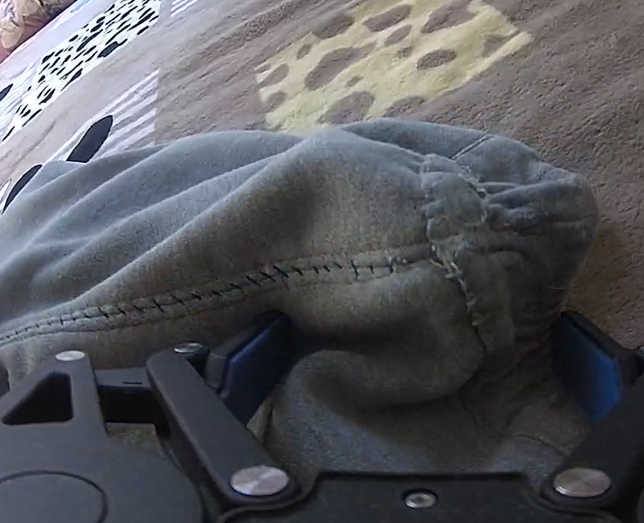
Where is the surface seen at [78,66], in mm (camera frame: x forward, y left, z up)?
(619, 323, 235)

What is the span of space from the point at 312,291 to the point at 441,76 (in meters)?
0.163

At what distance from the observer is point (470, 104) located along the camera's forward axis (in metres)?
0.227

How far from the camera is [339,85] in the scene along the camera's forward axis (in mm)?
289

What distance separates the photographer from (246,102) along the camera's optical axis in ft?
1.063

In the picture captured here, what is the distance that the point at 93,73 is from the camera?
556 millimetres

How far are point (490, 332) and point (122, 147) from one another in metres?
0.316

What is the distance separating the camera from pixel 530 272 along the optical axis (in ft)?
0.428

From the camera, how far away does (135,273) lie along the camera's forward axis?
5.74 inches

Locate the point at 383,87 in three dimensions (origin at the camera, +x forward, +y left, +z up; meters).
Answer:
(0.268, -0.030, 0.089)

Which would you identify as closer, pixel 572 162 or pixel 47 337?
pixel 47 337

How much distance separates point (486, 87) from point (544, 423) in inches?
6.25

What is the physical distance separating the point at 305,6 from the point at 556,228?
1.002 feet

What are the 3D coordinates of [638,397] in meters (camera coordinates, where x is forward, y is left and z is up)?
(0.075, -0.049, -0.023)

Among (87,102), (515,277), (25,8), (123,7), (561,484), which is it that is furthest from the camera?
(25,8)

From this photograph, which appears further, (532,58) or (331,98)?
(331,98)

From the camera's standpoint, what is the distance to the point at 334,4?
1.146 feet

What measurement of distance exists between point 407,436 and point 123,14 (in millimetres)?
740

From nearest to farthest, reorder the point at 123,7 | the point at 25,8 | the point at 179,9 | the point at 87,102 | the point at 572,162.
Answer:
1. the point at 572,162
2. the point at 87,102
3. the point at 179,9
4. the point at 123,7
5. the point at 25,8

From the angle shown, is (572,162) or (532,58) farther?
(532,58)

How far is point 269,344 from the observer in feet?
0.426

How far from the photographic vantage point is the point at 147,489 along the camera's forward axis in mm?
63

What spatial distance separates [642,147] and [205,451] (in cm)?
17.8
